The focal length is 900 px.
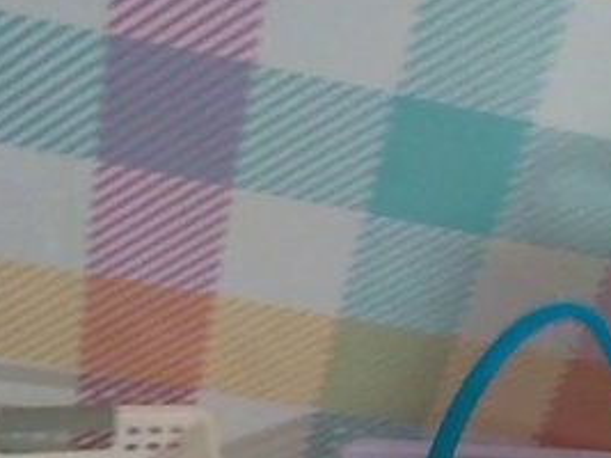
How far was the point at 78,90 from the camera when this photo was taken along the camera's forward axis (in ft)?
1.848

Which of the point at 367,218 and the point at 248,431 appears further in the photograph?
the point at 248,431

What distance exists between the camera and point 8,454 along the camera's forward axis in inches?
25.02

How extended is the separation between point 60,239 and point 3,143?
0.246 ft

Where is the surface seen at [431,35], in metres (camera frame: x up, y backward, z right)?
(0.115, -0.529, 0.075)

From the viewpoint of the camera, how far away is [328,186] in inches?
23.12

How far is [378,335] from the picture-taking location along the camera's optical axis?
64.8 cm

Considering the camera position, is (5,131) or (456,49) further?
(5,131)

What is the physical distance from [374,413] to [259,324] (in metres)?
0.118

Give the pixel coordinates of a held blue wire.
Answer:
[488, 360]

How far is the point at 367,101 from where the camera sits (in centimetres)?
55.5

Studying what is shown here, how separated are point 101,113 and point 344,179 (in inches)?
6.13

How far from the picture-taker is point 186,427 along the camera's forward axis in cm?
65.7

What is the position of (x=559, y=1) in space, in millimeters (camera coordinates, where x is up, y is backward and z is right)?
(134, -512, 149)

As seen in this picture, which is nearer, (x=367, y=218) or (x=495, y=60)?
(x=495, y=60)

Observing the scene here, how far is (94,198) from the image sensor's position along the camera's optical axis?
0.602 metres

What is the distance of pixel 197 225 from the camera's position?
0.610m

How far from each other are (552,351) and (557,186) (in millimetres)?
139
